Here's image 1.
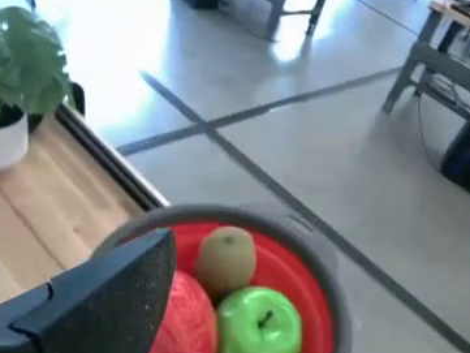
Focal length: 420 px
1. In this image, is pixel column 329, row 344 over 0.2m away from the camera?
Yep
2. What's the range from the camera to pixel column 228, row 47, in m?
Maybe 3.15m.
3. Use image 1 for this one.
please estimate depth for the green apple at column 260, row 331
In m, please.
Around 0.31m.
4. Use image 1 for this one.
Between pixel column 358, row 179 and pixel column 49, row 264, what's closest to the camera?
Pixel column 49, row 264 is closest.
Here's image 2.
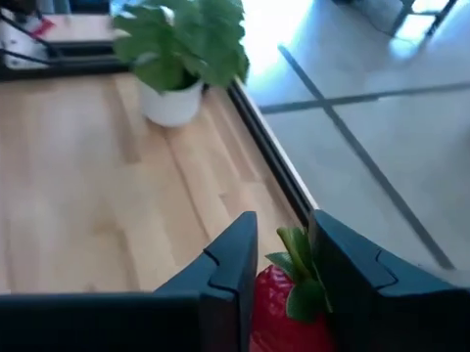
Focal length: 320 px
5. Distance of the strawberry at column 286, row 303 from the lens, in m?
About 0.09m from the camera.
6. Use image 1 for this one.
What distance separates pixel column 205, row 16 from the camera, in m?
It's about 3.50m away.
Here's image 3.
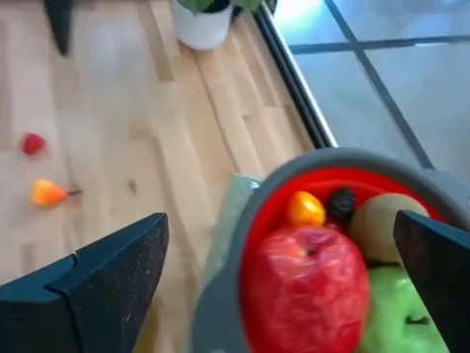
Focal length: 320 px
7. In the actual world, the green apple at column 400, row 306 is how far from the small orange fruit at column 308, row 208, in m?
That's roughly 0.09m.
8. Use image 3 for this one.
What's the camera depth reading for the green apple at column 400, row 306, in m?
The depth is 0.20m.
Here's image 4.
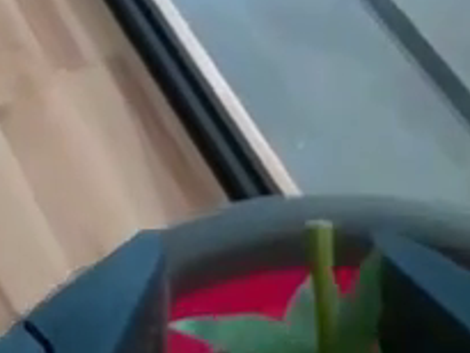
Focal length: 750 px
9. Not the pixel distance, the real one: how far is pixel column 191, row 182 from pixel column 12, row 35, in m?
0.14m or so.
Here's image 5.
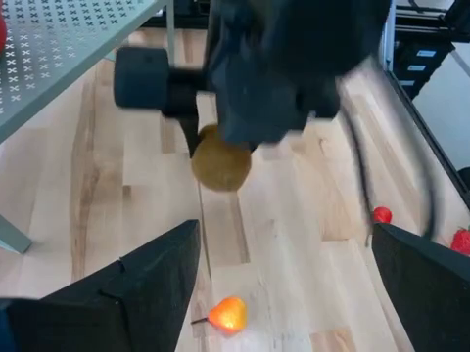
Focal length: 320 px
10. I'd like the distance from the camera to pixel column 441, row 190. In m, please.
Somewhere near 0.42m.
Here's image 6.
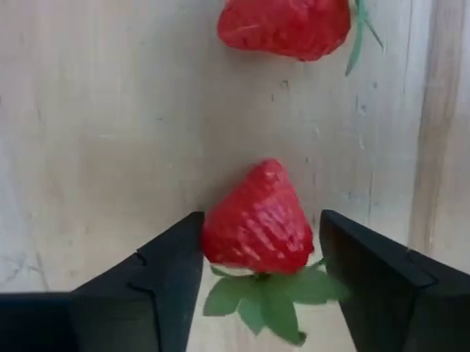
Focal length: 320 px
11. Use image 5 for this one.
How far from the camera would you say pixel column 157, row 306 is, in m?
That's 0.07m.
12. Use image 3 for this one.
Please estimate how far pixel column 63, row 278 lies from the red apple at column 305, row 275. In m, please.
Close to 0.13m.
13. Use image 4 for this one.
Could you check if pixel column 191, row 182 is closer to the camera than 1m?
Yep
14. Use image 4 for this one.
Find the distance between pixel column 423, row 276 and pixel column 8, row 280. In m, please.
Estimated: 0.30m.
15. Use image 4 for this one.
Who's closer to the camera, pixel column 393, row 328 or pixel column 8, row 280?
Pixel column 393, row 328 is closer.
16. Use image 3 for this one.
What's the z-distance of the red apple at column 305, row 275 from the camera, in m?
Somewhere near 0.17m.
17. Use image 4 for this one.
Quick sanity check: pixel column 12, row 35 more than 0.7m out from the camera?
Nope
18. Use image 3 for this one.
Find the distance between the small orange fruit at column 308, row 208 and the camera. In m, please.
Roughly 0.22m from the viewpoint.
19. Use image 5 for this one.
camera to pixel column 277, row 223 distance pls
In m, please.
Its depth is about 0.37m.
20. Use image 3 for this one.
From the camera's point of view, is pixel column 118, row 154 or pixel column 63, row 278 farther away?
The farther one is pixel column 118, row 154.
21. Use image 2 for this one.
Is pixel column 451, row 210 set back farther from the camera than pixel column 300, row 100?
Nope
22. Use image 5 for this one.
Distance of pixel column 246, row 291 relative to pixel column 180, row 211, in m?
Roughly 0.11m in a straight line.
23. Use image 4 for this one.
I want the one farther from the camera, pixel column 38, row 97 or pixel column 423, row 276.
Pixel column 38, row 97 is farther.
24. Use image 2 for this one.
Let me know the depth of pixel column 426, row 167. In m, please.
About 1.85m from the camera.
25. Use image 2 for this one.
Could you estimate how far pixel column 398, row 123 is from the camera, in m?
Somewhere near 2.06m.
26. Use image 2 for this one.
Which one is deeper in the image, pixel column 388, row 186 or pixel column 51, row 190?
Pixel column 388, row 186 is farther.
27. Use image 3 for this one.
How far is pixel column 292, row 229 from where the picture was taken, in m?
Its depth is about 0.20m.
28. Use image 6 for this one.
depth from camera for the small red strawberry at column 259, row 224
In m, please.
Depth: 0.08m.
